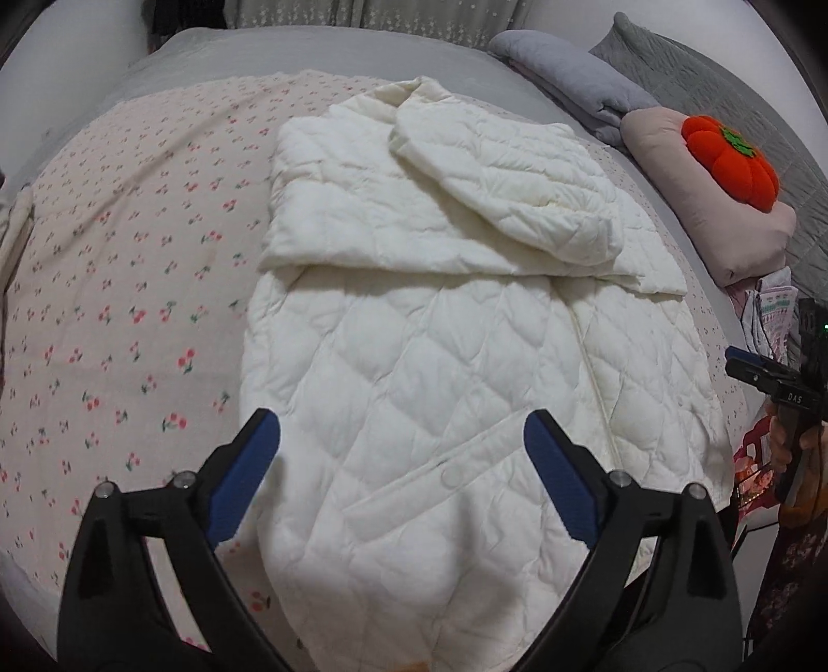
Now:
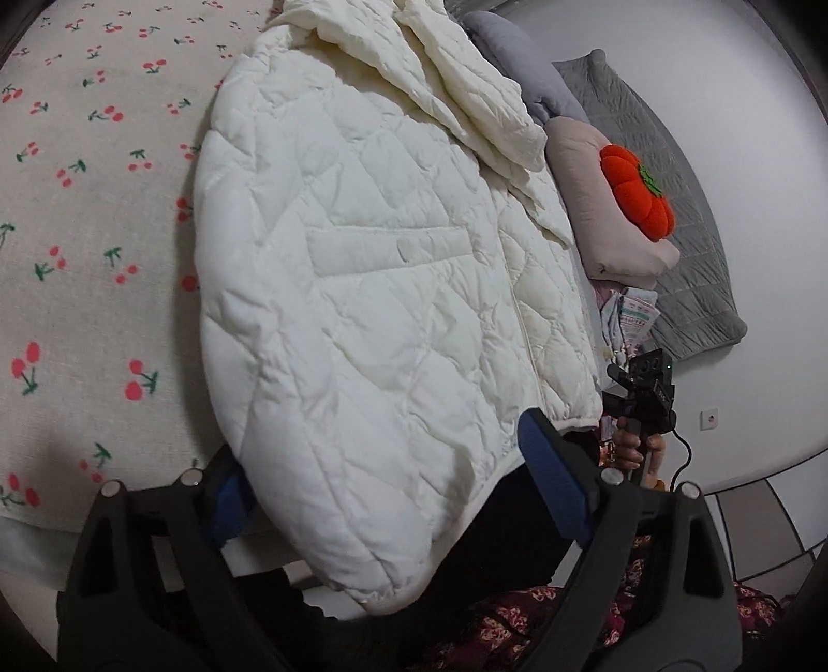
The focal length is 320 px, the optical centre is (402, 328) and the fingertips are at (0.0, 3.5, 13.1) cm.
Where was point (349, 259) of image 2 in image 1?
[385, 524]
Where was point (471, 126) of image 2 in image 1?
[524, 248]
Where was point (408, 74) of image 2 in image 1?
[421, 239]
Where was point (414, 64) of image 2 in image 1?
[428, 212]
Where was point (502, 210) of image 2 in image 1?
[587, 328]
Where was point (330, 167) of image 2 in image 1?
[359, 433]
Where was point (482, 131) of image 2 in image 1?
[536, 248]
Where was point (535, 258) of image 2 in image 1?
[632, 376]
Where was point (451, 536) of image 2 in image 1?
out of view
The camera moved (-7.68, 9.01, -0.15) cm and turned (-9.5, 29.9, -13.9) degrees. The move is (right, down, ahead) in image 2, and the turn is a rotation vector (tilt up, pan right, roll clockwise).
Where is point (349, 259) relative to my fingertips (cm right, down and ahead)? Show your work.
Same point in image 1: (385, 524)
Lens distortion: too large to triangulate
Estimated depth ≈ 13.2 cm
Right of the camera = (x - centre x) * depth / focal length = (349 - 402) * 13.2 / 320 = -2.2 cm
Down from the camera = (y - centre y) * depth / focal length = (259 - 328) * 13.2 / 320 = -2.8 cm
Offset = (right, down, depth) - fingertips = (-2.2, -2.8, 13.2) - (0.0, 3.5, 13.1) = (-2.2, -6.3, 0.1) cm
If I closed now, would that point be between the fingertips? no
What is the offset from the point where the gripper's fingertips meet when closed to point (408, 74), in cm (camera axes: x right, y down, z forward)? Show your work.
Same point in image 1: (421, 239)
Lens distortion: large, but it has little effect on this depth
With the camera's turn undone = (421, 239) rotated by (9.5, -29.9, 13.9) degrees = (273, 152)
Parallax in x = 273 - 408 = -135 px
Pixels from centre = 273 - 402 = -129 px
Depth = (focal length * move right - pixels from centre * move ahead) / parallax = (320 * (-7.68) - (-129) * (-0.15)) / (-135) = (-2457.6 - 19.35) / (-135) = -2476.95 / (-135) = 18.3 cm
Right of the camera ≈ 0.5 cm
Down from the camera ≈ -18.9 cm
Offset = (right, down, depth) - fingertips = (0.5, -18.9, 18.3) - (0.0, 3.5, 13.1) = (0.5, -22.4, 5.2) cm
If I closed now, would that point be between the fingertips? no
